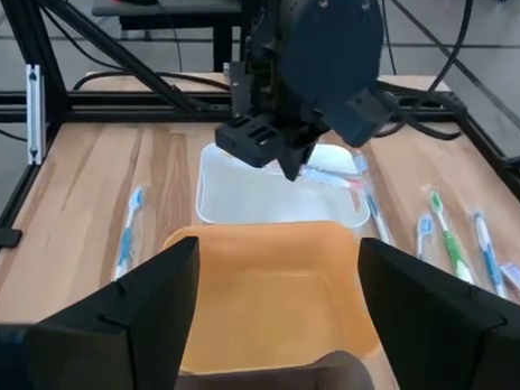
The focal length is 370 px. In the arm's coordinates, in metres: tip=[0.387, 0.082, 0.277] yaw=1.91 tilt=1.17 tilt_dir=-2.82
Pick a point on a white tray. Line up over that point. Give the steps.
White tray: at (222, 200)
Where the gripper would land: below the image
Error right in the image ≈ -0.032 m
Error up in the image ≈ 0.293 m
Image right, in the arm's axes = (cos(yaw), sin(yaw)) = (cos(1.91), sin(1.91)) = (-0.333, 0.943)
Image up, in the arm's axes = (-sin(yaw), cos(yaw)) = (-0.943, -0.333)
Move = error right × image right + error up × image up = -0.032 × (-0.333, 0.943) + 0.293 × (-0.943, -0.333) = (-0.266, -0.128) m
Goal = tip + move = (0.387, 0.082) + (-0.266, -0.128) = (0.121, -0.046) m
Distance to move = √((-0.266)² + (-0.128)²) = 0.295 m
Lined up to begin with (within 0.02 m)? 0.295 ≥ 0.02, so no
